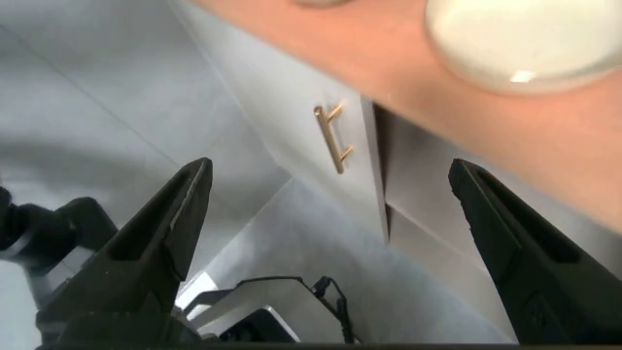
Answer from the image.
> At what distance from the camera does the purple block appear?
This image doesn't seem to have a purple block in it.
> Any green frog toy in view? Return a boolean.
false
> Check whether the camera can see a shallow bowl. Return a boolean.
true
